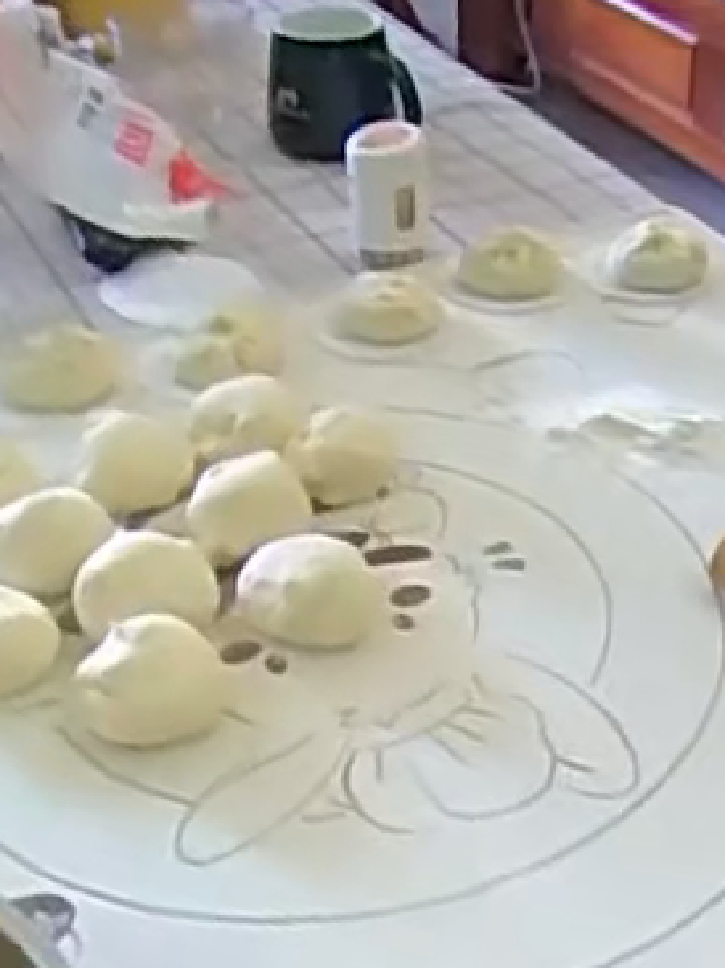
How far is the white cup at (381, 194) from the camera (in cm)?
102.3
